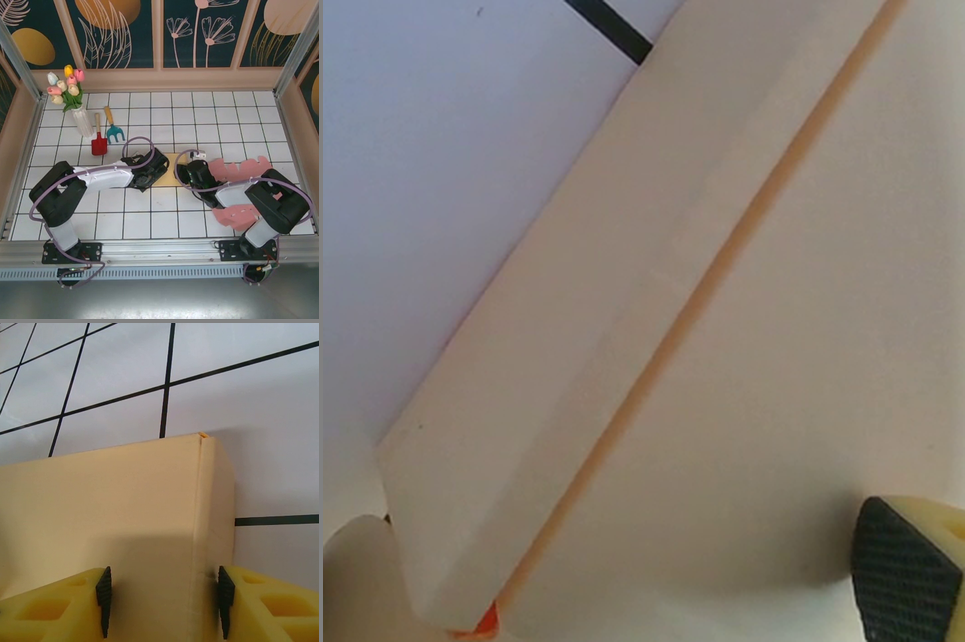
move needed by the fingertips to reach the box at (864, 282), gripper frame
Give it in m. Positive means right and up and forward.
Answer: [0.034, 0.032, 0.009]
